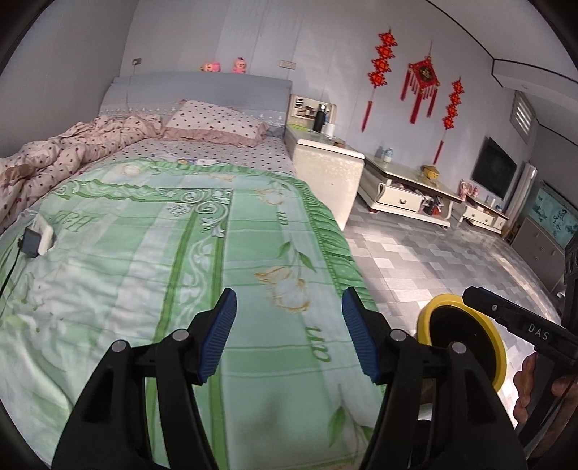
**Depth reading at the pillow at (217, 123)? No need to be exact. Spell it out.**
One hundred forty-three centimetres

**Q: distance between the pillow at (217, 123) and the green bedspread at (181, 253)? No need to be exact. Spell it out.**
One hundred thirty-seven centimetres

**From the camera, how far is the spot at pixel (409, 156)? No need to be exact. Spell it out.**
Two hundred forty-seven centimetres

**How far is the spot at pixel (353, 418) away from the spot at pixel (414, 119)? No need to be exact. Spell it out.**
Two hundred ninety-seven centimetres

